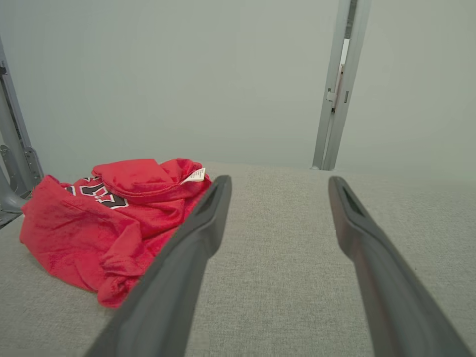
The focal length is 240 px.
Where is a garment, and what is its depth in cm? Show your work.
Location: (103, 221)
Endpoints: (55, 276), (143, 159)
Apparent size = √((143 − 55)² + (276 − 159)²) = 146 px
True size ≈ 16.1 cm
Depth = focal length × true size ÷ apparent size = 240 × 16.1 ÷ 146 = 26.5 cm
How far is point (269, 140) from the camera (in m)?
0.798
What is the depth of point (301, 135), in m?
0.791
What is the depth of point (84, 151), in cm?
81.5
